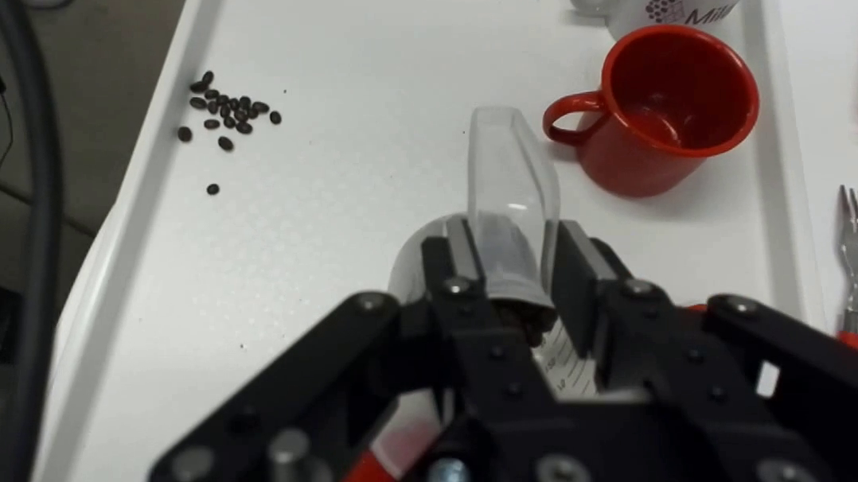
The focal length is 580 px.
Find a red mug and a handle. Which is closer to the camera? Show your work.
Red mug: pixel (672, 106), depth ~ 40.9 cm
Handle: pixel (583, 103), depth ~ 36.2 cm
Comparison: 36.2 < 40.9
Closer: handle
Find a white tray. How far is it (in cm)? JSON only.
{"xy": [399, 19], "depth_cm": 46.6}
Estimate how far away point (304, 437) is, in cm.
8.8
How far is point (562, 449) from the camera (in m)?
0.076
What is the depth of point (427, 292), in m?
0.134
